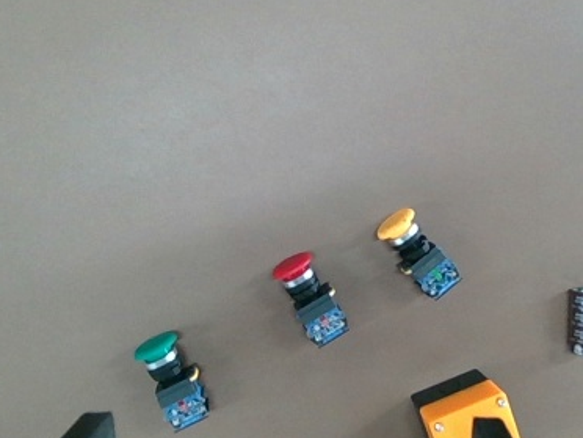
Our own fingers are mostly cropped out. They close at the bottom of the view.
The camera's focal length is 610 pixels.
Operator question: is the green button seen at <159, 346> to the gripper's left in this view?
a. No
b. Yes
b
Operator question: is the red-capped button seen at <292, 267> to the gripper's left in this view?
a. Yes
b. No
a
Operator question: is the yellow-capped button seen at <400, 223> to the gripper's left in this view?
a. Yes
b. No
b
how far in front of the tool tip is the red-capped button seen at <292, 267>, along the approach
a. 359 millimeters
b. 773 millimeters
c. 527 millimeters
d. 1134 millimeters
a
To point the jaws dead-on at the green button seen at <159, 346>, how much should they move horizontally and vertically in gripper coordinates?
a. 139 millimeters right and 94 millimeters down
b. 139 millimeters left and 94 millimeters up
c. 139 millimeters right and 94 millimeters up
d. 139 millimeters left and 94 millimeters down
d
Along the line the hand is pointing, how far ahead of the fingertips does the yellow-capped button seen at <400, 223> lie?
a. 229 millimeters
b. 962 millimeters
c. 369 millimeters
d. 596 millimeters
c
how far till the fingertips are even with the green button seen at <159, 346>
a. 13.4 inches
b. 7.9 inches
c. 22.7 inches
a
